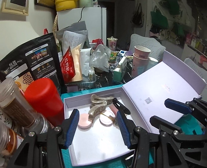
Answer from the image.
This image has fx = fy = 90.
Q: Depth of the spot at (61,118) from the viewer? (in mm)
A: 258mm
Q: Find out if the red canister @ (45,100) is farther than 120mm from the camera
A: yes
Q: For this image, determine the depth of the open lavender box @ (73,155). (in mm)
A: 182mm
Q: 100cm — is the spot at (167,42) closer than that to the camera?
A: no
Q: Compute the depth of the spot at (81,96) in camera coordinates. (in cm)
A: 31.2cm
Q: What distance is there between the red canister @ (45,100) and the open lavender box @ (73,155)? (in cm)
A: 16.7cm
